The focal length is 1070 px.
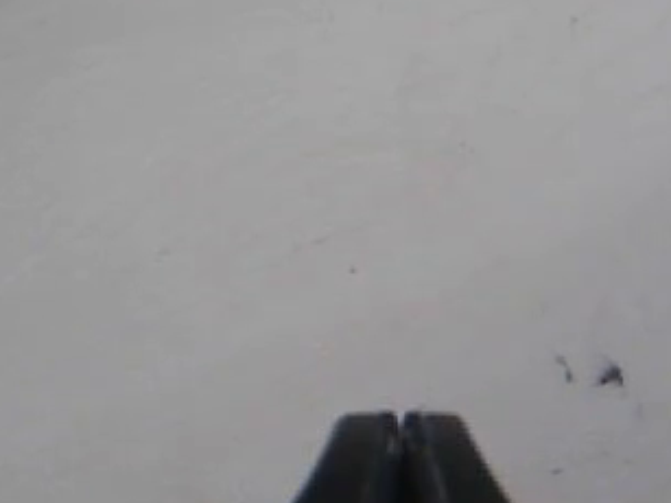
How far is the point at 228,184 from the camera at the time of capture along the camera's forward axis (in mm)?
349

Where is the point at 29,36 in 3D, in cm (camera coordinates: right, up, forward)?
(-10.3, 7.3, 36.8)

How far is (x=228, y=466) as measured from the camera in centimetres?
32.0

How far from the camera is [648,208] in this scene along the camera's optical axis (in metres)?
0.344

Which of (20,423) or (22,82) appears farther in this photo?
(22,82)

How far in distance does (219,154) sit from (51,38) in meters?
0.072

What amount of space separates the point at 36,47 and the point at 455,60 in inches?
5.56

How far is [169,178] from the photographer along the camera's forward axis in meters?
0.350

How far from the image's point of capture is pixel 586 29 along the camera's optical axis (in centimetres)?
36.6

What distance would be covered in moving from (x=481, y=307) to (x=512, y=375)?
0.91 inches

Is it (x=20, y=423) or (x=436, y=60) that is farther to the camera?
(x=436, y=60)

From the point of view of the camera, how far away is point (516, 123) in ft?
1.164

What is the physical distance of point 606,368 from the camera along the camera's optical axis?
327 millimetres

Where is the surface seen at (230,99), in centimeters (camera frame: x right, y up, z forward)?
(-3.5, 5.1, 35.9)

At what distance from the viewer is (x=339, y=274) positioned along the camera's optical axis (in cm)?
33.9

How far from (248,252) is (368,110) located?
63 mm

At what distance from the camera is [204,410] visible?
326mm

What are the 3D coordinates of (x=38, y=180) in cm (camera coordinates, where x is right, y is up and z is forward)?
(-9.5, 2.3, 35.0)

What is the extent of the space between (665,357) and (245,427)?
12.9cm

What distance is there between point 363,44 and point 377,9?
0.048 ft
